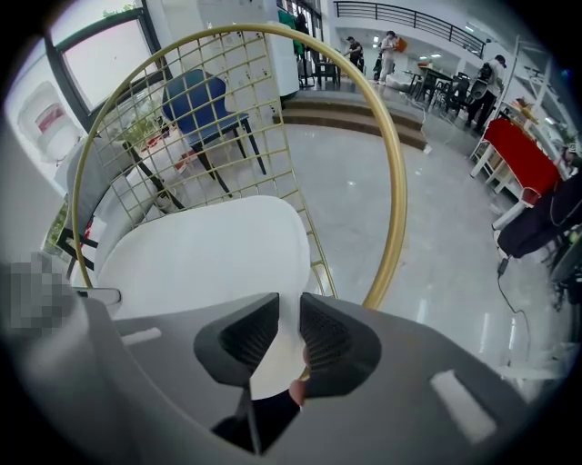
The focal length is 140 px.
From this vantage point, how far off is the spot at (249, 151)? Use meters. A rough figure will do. Approximately 1.16 meters.
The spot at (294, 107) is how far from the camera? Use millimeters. I'd estimate 1453 millimeters.
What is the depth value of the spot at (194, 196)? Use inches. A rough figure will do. Estimated at 37 inches.
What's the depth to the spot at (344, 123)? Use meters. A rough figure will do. The spot at (344, 123) sits about 1.16 meters away.
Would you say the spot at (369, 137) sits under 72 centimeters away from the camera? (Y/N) N.
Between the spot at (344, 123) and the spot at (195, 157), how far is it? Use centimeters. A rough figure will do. I get 147 centimeters.
